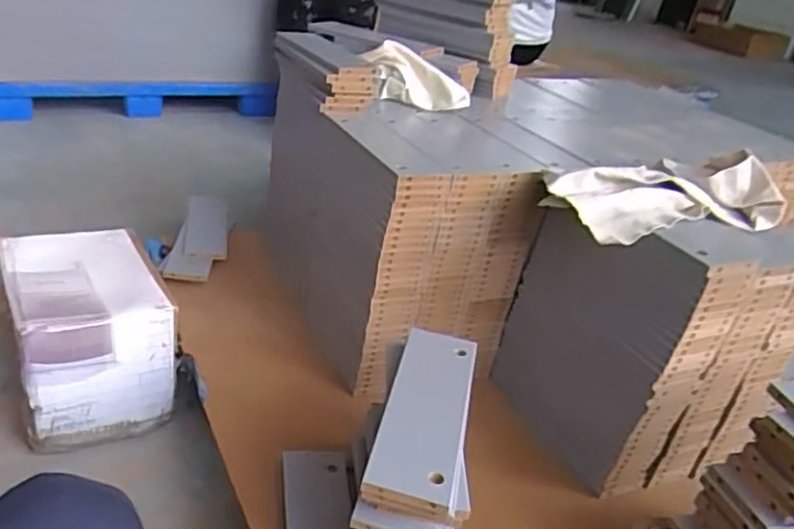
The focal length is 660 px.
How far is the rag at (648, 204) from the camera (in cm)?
89.1
